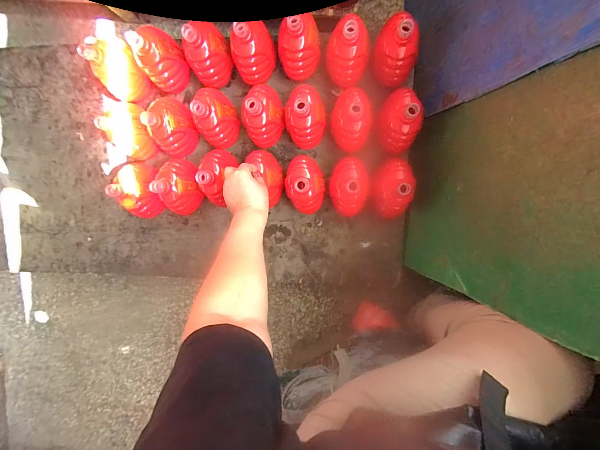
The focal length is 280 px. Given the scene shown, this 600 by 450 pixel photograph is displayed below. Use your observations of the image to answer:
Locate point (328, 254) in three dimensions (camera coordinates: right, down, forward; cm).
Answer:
(7.8, 8.0, 76.5)

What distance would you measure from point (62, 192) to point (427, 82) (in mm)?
1020

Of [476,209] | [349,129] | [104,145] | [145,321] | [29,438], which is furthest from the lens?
[29,438]

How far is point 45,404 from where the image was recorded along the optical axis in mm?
1074

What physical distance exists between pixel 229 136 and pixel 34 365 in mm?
1181

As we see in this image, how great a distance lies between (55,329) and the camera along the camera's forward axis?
40.17 inches

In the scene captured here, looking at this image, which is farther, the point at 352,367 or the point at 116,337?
the point at 116,337

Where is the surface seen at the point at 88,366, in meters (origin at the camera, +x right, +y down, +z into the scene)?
(-0.773, 0.517, 1.028)

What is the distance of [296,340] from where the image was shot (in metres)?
0.938

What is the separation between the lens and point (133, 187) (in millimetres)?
659

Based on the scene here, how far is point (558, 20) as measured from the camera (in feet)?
1.123

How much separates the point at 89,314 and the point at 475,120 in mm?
1302

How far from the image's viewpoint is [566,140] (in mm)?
343

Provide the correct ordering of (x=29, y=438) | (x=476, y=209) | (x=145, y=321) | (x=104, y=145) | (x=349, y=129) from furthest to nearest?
1. (x=29, y=438)
2. (x=145, y=321)
3. (x=104, y=145)
4. (x=349, y=129)
5. (x=476, y=209)

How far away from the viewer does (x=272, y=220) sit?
2.515 feet

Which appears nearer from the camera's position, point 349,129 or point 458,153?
point 458,153

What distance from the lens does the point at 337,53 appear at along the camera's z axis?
57.4cm

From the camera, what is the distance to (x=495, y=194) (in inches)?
17.79

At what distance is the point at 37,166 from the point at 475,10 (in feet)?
3.700

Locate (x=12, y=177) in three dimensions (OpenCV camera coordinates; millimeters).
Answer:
(-837, -138, 817)

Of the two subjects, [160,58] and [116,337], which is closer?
[160,58]

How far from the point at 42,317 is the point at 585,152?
1510 millimetres

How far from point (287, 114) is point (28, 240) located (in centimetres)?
86.3
